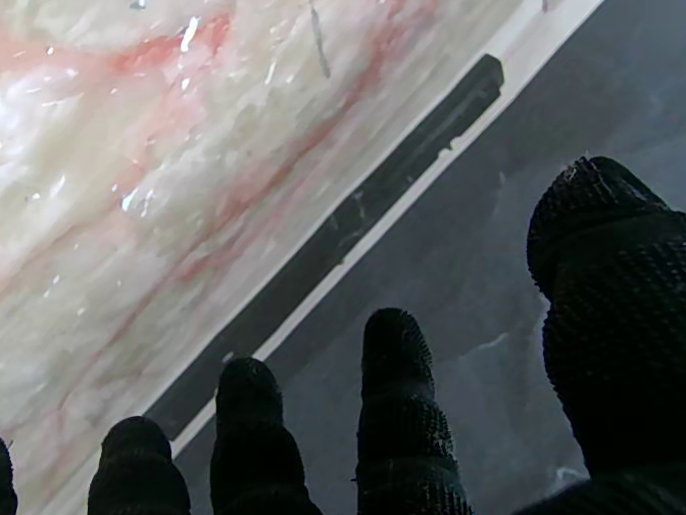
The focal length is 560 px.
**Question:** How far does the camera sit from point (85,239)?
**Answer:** 29.0 cm

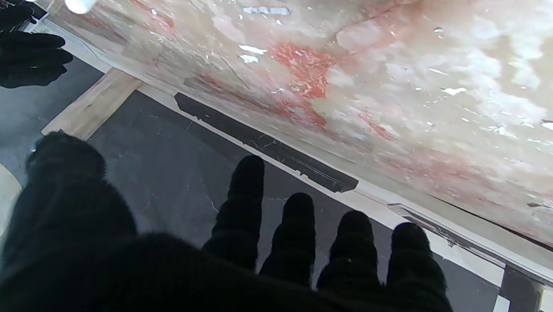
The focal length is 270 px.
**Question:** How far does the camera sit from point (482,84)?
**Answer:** 17.4 cm

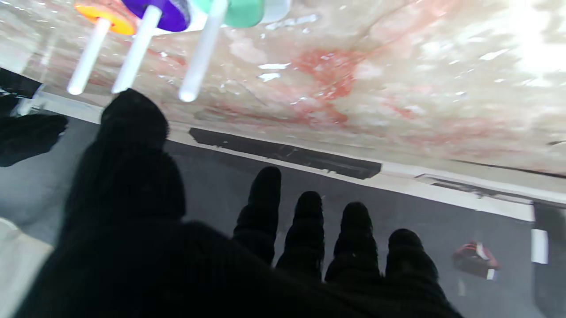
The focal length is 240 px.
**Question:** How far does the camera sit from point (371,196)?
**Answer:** 54.1 cm

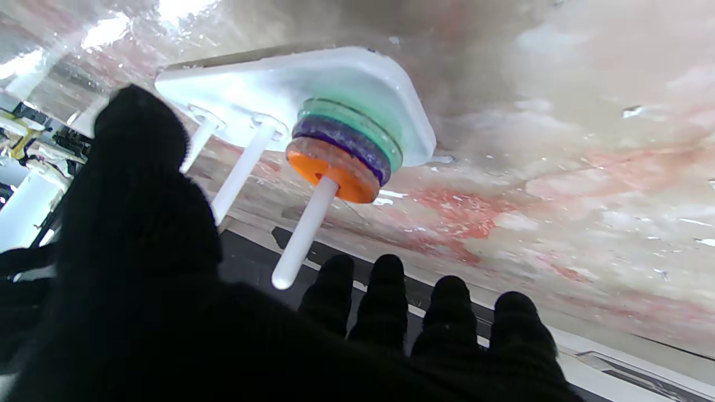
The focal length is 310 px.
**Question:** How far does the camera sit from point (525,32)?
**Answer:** 8.5 cm

